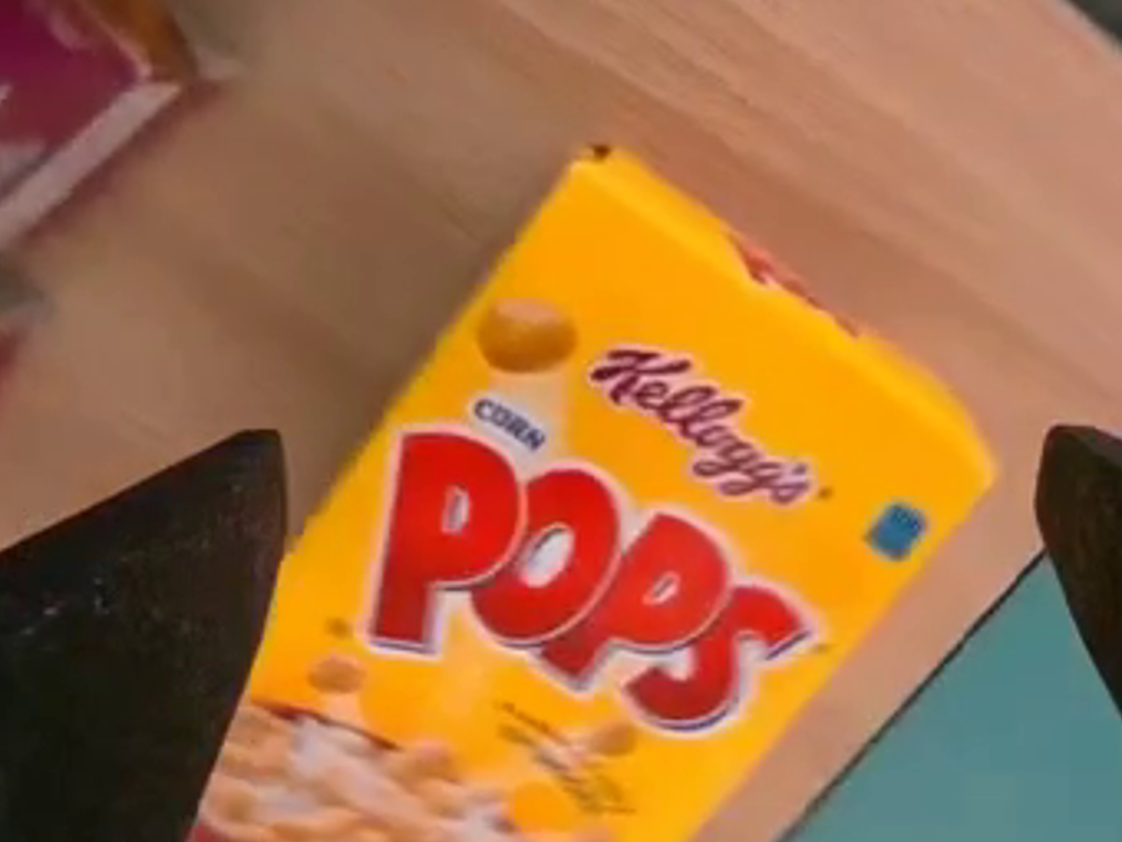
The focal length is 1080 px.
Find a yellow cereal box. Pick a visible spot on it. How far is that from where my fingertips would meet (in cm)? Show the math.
Where the fingertips would meet: at (700, 498), depth: about 10.9 cm
Yellow cereal box: at (664, 477), depth: about 14.0 cm
Forward = object depth - fingertip depth = 14.0 - 10.9 = 3.1 cm
Right of the fingertips: about -0.2 cm
Down from the fingertips: about 0.2 cm
Total distance = sqrt(forward^2 + right^2 + down^2) = sqrt(3.1^2 + (-0.2)^2 + 0.2^2) = 3.1 cm
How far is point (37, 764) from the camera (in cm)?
6.6
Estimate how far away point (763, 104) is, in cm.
17.3
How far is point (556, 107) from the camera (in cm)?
17.3
